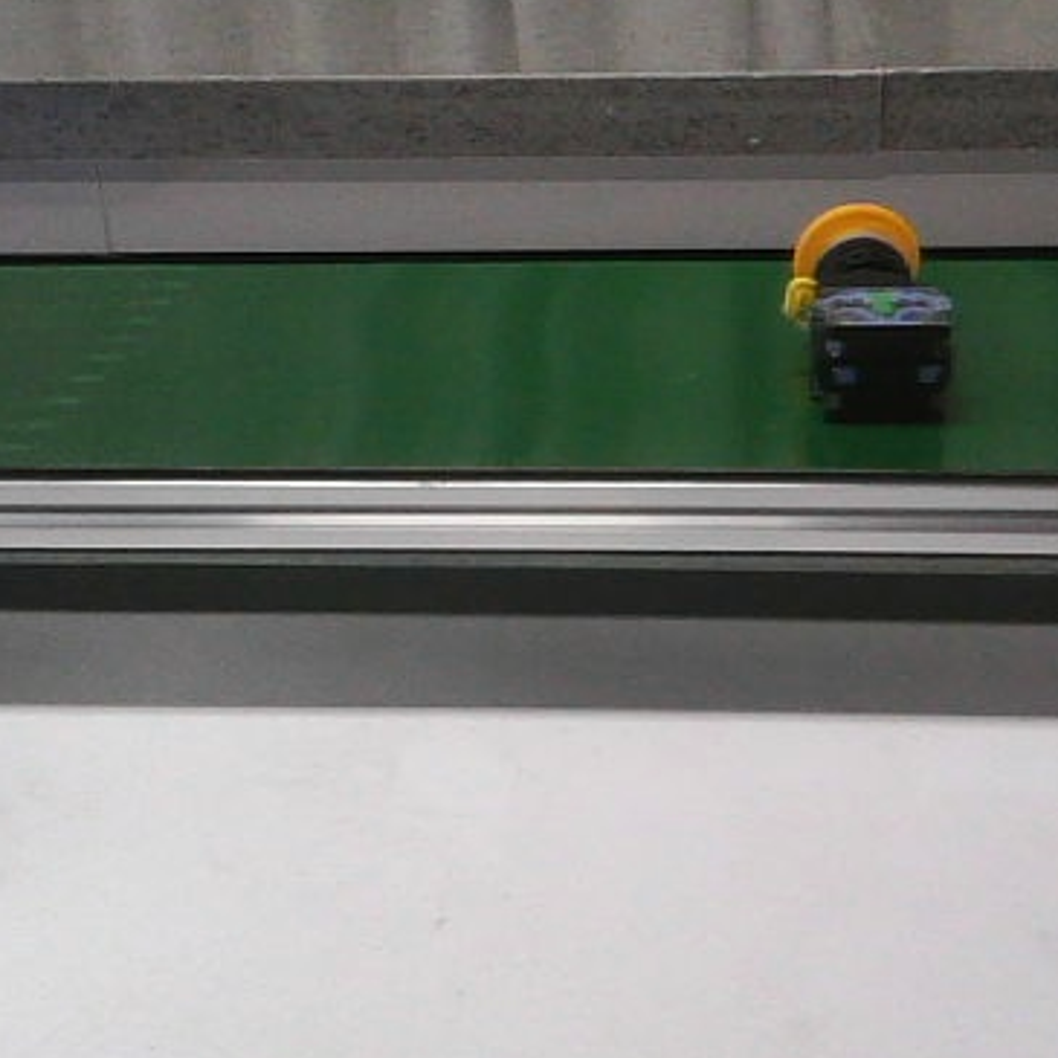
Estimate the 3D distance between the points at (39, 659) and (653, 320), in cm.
20.5
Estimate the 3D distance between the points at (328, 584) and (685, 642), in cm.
11.3
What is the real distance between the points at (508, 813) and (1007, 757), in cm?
12.5
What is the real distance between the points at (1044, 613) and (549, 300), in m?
0.18
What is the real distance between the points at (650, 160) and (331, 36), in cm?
71.4
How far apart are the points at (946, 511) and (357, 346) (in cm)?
18.2
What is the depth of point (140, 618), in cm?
42.1
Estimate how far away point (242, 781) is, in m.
0.36
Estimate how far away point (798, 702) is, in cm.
38.0
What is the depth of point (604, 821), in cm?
34.2
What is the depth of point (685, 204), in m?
0.69
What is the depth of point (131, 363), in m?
0.42
